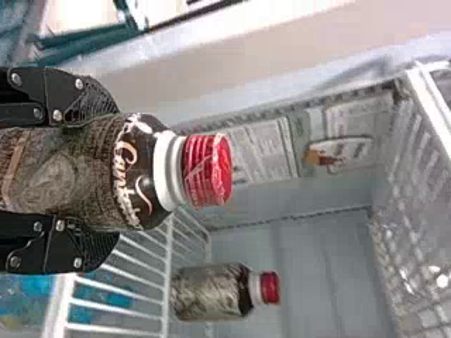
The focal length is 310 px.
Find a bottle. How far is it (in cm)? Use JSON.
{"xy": [217, 292], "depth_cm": 35.2}
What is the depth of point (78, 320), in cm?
40.7
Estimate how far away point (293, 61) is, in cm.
25.1
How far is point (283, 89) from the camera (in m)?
0.275
